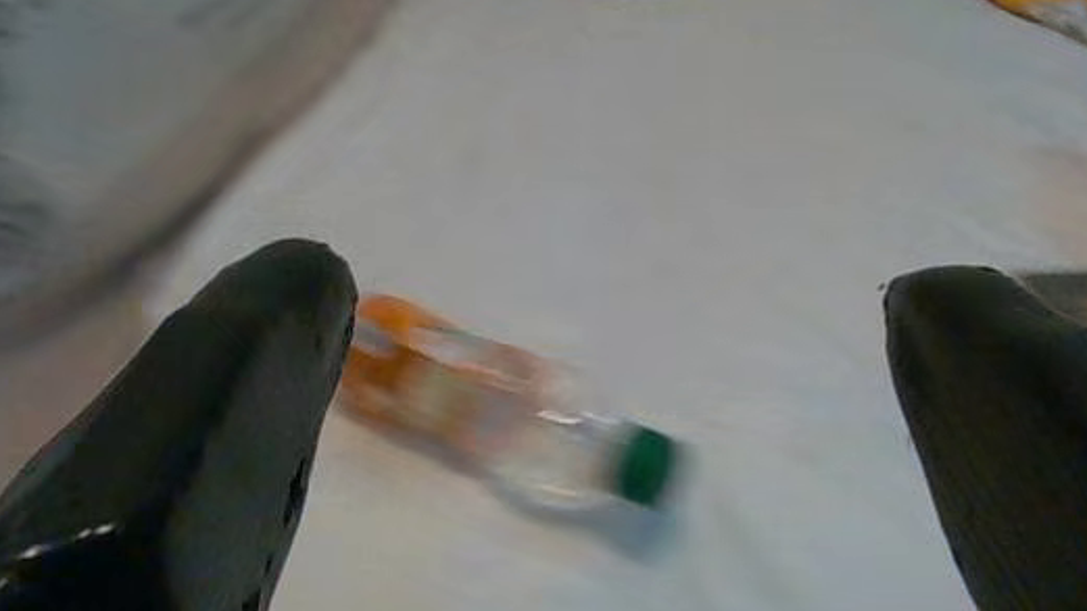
- Can you estimate how wide the green cap actually is (inches)?
- 0.9in
